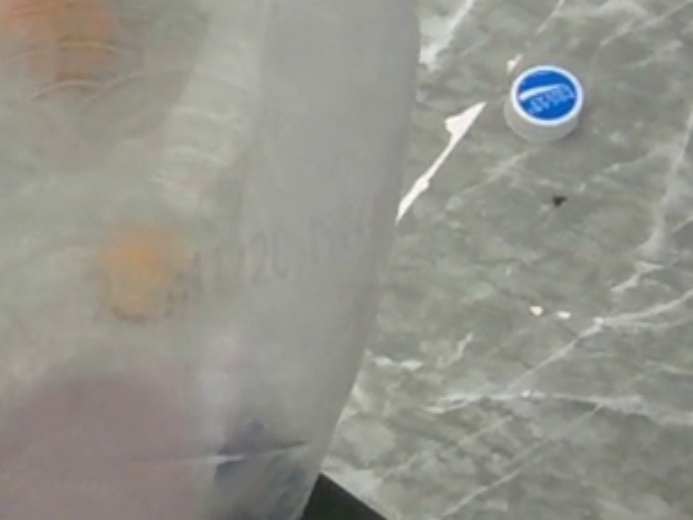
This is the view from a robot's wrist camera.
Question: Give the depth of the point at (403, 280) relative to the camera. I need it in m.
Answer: 0.439

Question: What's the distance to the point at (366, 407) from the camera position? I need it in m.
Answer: 0.419

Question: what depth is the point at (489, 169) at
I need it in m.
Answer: 0.457

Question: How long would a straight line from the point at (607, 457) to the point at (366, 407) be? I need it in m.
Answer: 0.093

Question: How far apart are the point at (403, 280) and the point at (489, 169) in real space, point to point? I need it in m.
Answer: 0.064

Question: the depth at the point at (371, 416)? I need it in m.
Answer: 0.418

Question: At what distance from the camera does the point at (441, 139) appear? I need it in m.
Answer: 0.462

